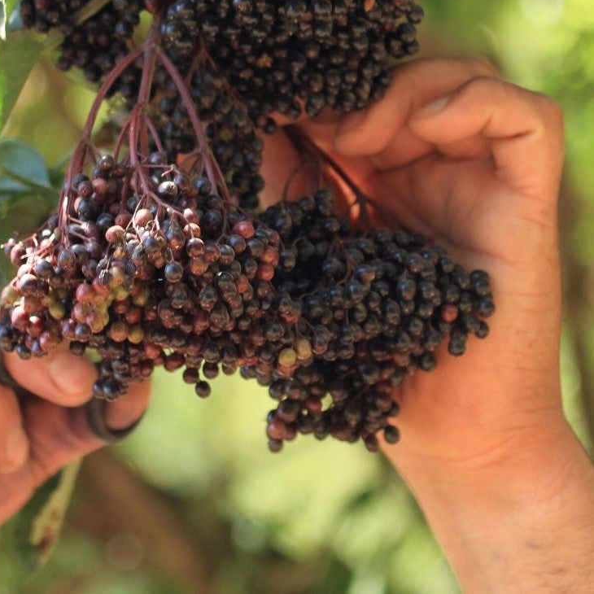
[request] is the elderberry cluster at [149, 281] thinner than 10 cm across
Reply YES or NO.
[reply] YES
